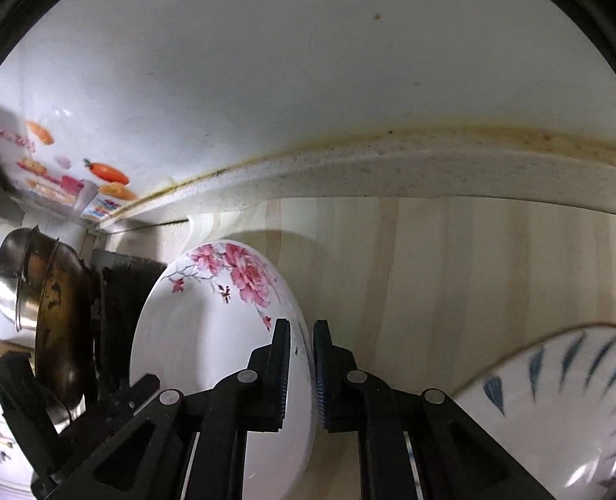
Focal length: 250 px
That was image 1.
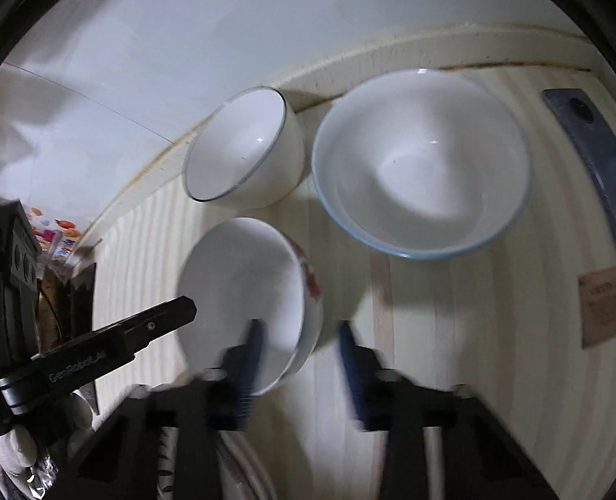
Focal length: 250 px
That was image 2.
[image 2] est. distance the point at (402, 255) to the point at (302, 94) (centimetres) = 20
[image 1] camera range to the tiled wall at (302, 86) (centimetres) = 9
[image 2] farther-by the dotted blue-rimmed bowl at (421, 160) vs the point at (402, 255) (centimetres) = 7
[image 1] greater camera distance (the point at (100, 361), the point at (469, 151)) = point at (100, 361)
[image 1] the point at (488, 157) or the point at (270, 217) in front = point at (488, 157)
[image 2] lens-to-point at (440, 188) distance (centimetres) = 16
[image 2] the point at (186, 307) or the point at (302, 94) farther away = point at (302, 94)
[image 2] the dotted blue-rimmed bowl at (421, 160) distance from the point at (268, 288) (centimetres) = 15
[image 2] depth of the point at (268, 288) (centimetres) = 20
